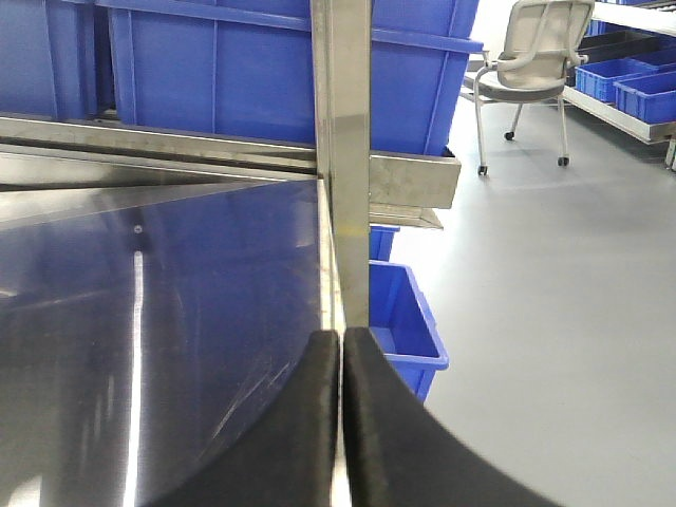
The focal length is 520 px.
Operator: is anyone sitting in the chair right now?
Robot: No, the chair is empty.
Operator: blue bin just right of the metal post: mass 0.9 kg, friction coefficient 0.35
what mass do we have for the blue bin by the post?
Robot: The blue bin's mass is listed as 0.9 kg.
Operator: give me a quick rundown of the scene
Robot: A shiny dark surface fills the left side, with a metal post at its edge and large blue containers along a metal rail behind it. Smaller blue bins sit to the right of the post and on a rack at the far right. A light-coloured chair on casters stands on the plain grey floor near the back.
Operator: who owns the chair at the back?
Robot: Can't tell from the photo.
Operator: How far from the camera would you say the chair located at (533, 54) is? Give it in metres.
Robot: approximately 2.57 meters
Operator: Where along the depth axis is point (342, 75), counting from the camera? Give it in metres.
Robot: approximately 0.58 meters
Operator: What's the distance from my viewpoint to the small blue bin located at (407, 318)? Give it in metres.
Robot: approximately 1.18 meters
